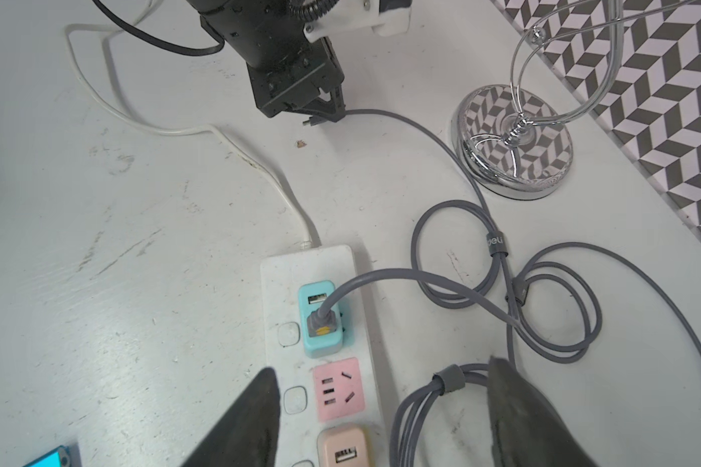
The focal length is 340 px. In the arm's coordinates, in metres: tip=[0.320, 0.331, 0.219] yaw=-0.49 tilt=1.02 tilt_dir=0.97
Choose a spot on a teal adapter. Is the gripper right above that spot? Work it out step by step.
Teal adapter: pixel (323, 345)
Going straight down, the gripper lands at: (315, 397)
Gap right in the picture: about 0.001 m
Gap up in the picture: about 0.029 m
Picture right, in the arm's axes = (cos(yaw), sin(yaw)) = (cos(-0.49), sin(-0.49)) = (0.882, -0.471)
Picture up, in the arm's axes = (-sin(yaw), cos(yaw)) = (0.471, 0.882)
Move = gap right * picture right + gap up * picture up = 0.001 * (0.882, -0.471) + 0.029 * (0.471, 0.882) = (0.015, 0.025) m
Goal = tip + move = (0.320, 0.331) + (0.015, 0.025) = (0.335, 0.356) m
Distance to move = sqrt(0.015^2 + 0.025^2) = 0.029 m
Lined up (within 0.02 m)? 0.029 >= 0.02, so no
